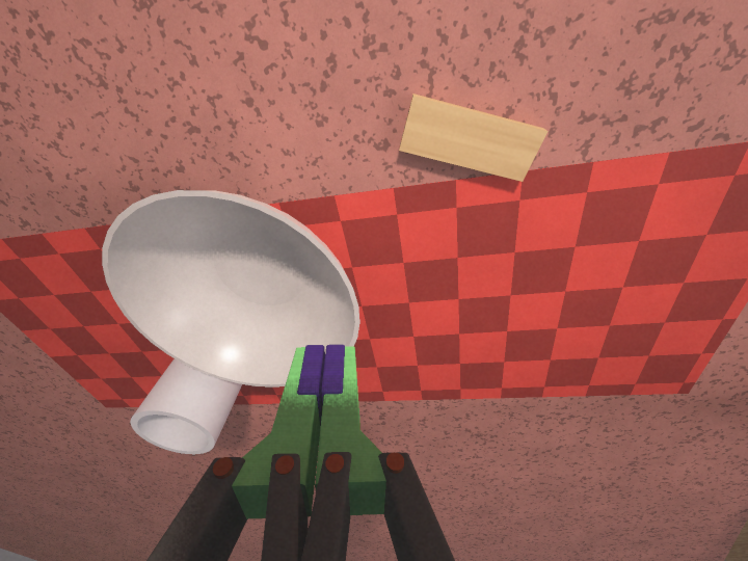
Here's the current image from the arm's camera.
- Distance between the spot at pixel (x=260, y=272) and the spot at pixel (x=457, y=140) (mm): 159 millimetres
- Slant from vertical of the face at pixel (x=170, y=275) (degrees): 45°
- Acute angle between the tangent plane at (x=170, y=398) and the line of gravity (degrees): 0°
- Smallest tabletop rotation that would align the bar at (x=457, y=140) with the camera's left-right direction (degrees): 12°
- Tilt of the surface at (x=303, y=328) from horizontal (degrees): 43°
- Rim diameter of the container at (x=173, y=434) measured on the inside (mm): 51 millimetres
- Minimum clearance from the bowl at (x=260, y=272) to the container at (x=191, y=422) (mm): 5 millimetres
